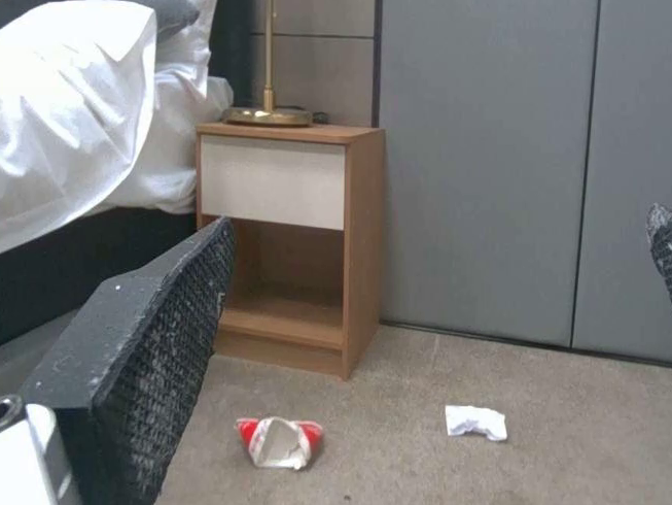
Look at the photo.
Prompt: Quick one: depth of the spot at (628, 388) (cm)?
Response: The depth is 119.0 centimeters.

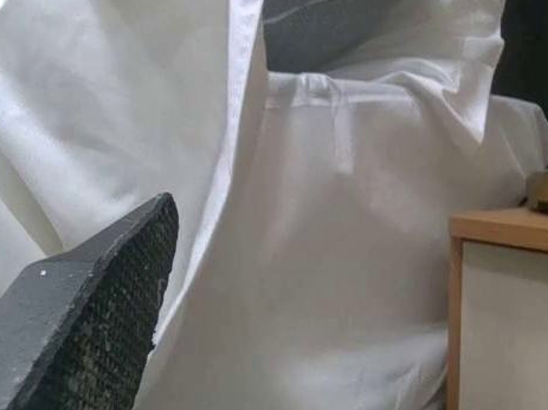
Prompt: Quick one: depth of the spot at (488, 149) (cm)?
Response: The depth is 51.6 centimeters.

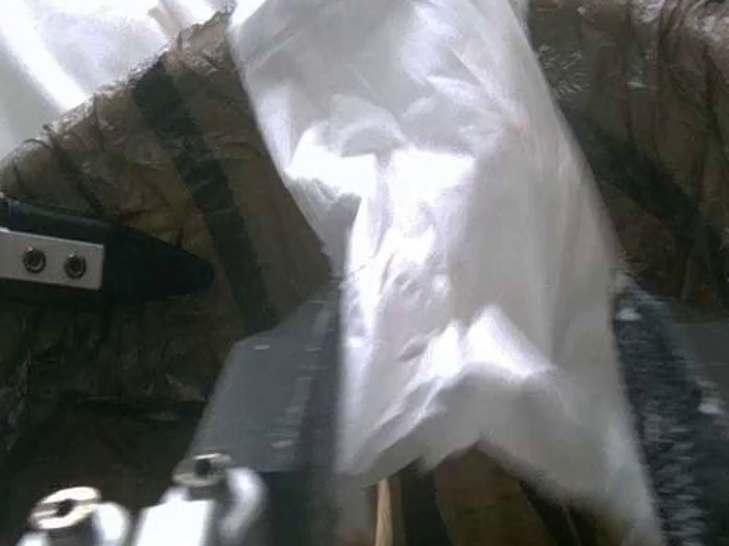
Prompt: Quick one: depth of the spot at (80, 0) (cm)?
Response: The depth is 37.6 centimeters.

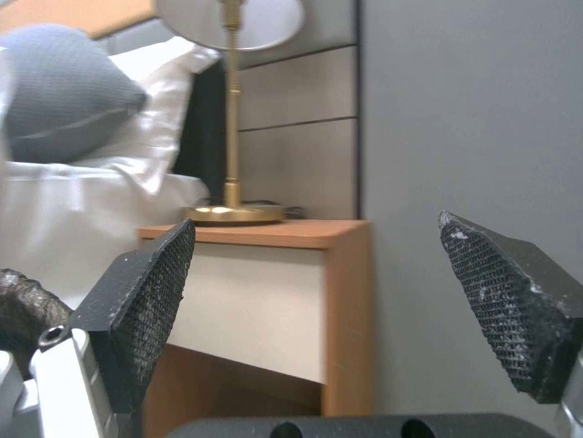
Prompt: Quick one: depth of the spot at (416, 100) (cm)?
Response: The depth is 62.2 centimeters.

